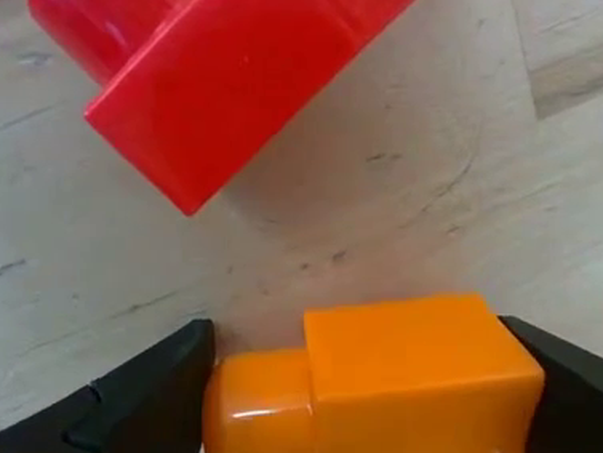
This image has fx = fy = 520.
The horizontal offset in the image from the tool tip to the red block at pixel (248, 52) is 0.7 in to the left.
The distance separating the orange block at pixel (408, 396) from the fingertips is 1.1 in.
